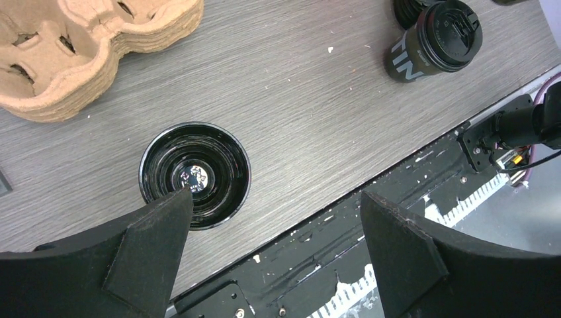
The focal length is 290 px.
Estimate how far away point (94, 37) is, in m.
0.246
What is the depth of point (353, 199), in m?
0.397
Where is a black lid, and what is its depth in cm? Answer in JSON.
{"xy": [454, 32], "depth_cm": 34.9}
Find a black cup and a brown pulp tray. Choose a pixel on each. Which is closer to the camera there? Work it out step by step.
Black cup: at (437, 48), depth ~ 34.0 cm
Brown pulp tray: at (67, 38), depth ~ 26.5 cm
Depths: 26.5 < 34.0
Closer: brown pulp tray
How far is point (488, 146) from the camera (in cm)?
47.7
